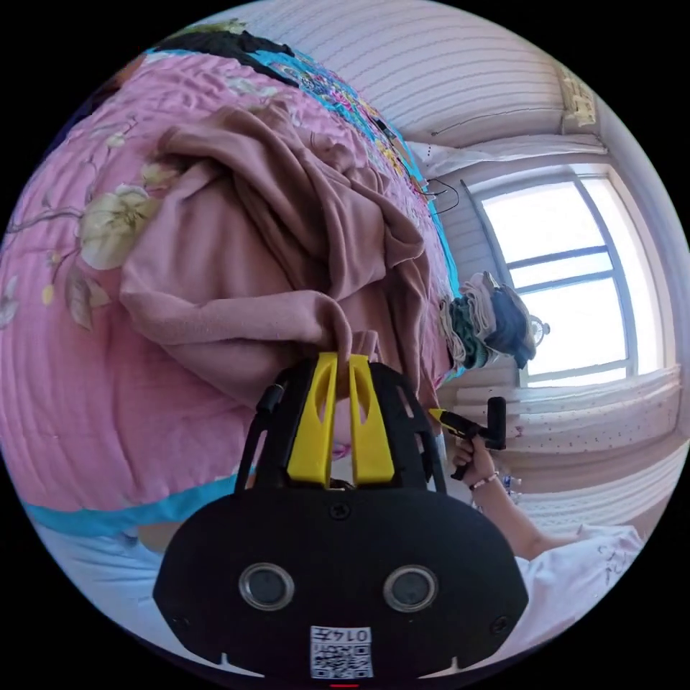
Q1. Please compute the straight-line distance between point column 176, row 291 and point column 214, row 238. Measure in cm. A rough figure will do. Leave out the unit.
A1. 6

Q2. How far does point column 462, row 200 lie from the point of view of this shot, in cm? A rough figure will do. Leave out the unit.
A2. 140

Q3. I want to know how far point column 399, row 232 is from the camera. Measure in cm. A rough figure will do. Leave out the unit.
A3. 24

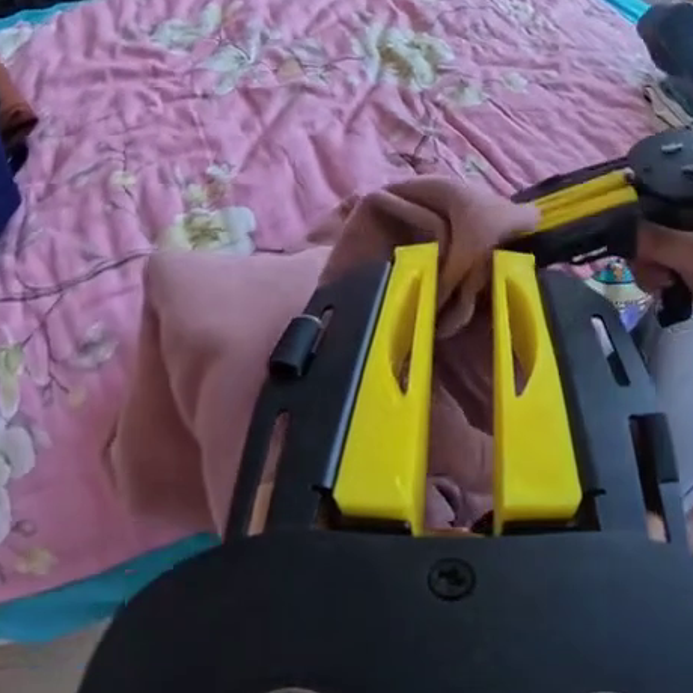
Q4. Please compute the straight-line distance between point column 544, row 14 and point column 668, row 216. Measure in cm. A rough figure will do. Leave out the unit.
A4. 84

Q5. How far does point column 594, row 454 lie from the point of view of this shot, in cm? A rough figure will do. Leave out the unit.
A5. 6

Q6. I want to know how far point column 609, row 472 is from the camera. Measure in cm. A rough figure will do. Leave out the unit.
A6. 6

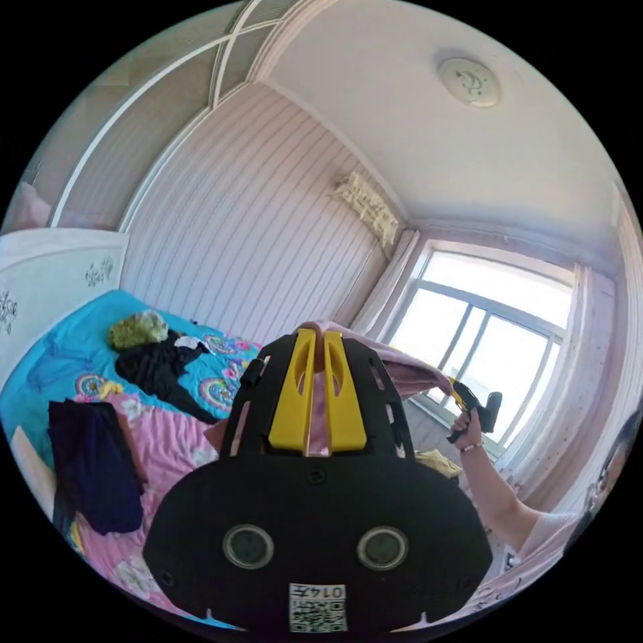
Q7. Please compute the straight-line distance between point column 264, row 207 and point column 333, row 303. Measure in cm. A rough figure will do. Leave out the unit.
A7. 138

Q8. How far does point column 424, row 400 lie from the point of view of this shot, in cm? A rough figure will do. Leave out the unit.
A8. 180

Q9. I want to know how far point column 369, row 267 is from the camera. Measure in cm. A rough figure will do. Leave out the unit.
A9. 249

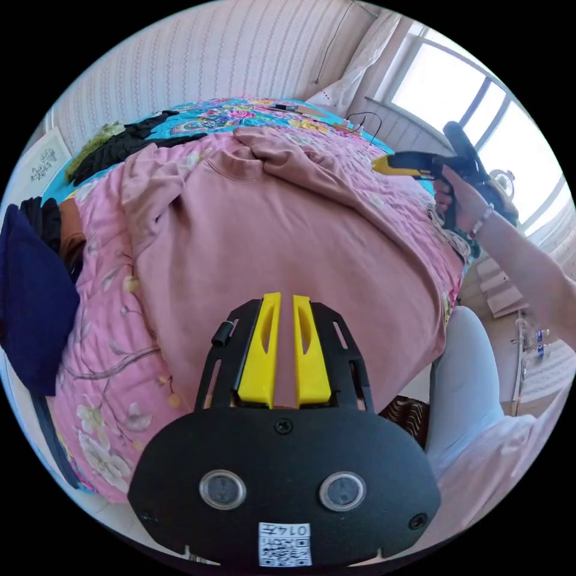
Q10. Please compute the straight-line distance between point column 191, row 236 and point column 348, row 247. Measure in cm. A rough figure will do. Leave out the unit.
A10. 26

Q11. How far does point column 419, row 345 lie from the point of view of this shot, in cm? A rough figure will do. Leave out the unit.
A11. 24

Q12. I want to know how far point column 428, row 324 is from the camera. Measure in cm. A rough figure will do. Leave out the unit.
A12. 26

